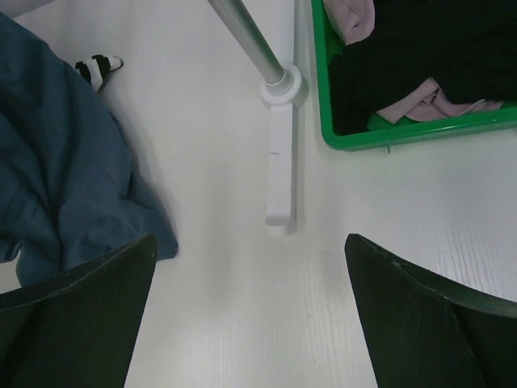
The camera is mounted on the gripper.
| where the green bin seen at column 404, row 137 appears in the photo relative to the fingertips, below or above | above |
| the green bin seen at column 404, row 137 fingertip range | 8 in |
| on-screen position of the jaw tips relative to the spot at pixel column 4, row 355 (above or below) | above |
